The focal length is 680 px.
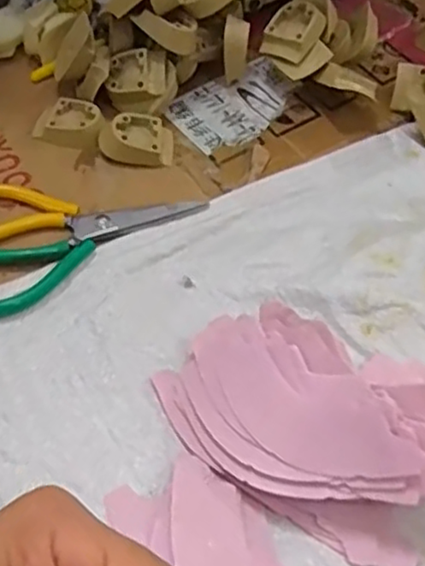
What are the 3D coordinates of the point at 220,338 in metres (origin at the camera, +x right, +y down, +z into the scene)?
(0.003, 0.031, 0.414)

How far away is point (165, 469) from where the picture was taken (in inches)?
15.27

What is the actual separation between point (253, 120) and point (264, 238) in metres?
0.117

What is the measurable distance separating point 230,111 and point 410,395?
10.80 inches

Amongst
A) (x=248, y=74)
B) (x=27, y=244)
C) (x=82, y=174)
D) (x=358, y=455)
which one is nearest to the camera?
(x=358, y=455)

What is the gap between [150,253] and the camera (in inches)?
18.33

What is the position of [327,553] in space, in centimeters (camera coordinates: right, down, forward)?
(5.6, 13.3, 37.7)

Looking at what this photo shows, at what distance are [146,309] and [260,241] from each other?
0.314 feet

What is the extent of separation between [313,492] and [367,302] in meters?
0.133

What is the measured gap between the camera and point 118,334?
0.431 meters

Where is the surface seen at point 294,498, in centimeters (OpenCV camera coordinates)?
(4.0, 10.9, 38.0)

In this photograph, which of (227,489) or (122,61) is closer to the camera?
(227,489)

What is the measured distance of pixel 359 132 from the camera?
54.3 centimetres

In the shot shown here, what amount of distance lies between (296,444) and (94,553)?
0.650ft

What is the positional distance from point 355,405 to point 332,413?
1.2cm

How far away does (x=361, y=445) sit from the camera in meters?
0.365

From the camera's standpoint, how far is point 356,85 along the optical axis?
1.734 feet

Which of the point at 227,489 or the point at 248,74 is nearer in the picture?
the point at 227,489

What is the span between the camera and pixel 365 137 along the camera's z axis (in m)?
0.541

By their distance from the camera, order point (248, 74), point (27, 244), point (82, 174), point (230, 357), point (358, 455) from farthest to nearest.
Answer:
point (248, 74) > point (82, 174) > point (27, 244) > point (230, 357) > point (358, 455)

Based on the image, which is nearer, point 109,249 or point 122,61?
point 109,249

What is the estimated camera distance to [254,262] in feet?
1.536

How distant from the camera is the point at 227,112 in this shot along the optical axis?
54.6cm
